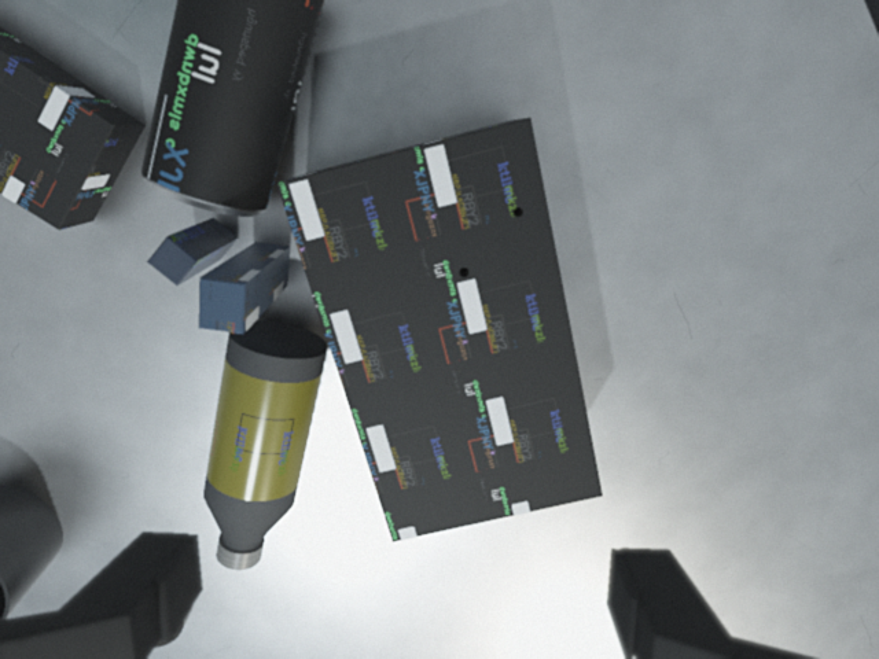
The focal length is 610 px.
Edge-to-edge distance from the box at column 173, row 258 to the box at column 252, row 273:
0.4 in
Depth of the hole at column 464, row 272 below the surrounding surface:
0.4 in
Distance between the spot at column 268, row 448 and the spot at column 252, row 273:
4.4 in
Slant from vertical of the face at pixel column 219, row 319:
90°
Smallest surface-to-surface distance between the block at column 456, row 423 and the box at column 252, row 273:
0.9 in
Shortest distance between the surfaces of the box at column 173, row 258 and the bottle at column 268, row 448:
1.5 in
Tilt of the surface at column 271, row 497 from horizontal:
35°
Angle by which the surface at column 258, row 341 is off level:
90°
